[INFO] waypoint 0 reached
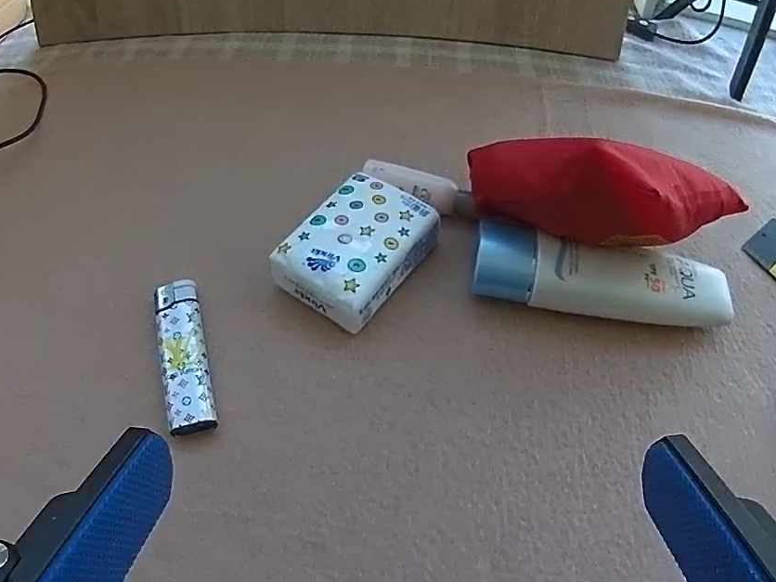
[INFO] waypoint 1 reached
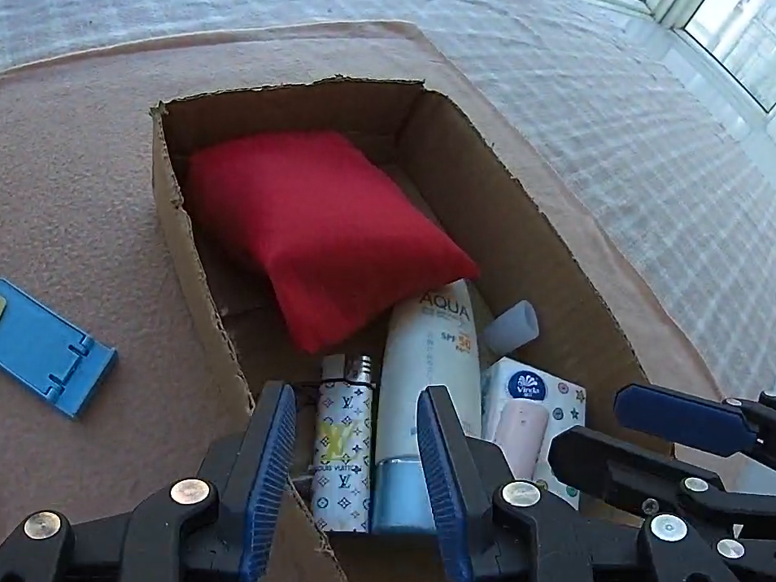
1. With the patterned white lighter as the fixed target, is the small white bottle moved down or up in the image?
Down
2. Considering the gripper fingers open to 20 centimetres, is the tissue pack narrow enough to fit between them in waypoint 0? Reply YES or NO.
YES
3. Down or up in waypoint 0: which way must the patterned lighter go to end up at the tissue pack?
Up
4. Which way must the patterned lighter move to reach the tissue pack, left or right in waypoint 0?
Right
